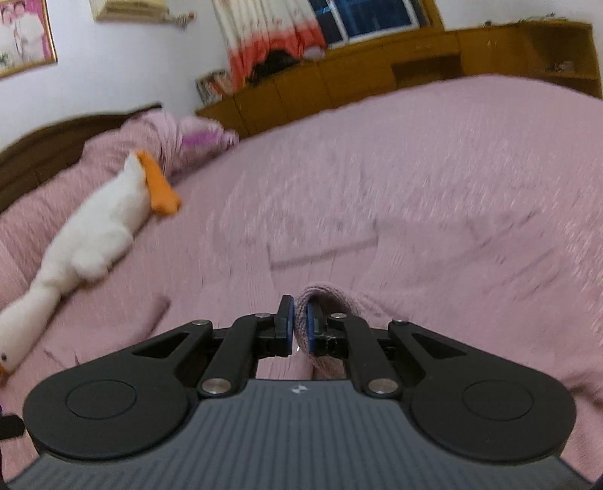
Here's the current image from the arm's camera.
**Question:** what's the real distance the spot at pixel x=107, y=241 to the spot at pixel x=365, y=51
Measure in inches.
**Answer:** 82.9 inches.

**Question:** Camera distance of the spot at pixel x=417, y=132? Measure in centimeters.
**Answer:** 55.9 centimeters.

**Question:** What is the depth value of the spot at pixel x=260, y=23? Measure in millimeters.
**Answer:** 1924 millimeters.

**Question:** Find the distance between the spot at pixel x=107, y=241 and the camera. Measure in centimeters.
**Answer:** 59.2 centimeters.

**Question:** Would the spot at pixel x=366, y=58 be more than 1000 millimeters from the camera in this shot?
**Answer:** Yes.

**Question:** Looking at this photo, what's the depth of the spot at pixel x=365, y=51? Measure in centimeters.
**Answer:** 179.0 centimeters.

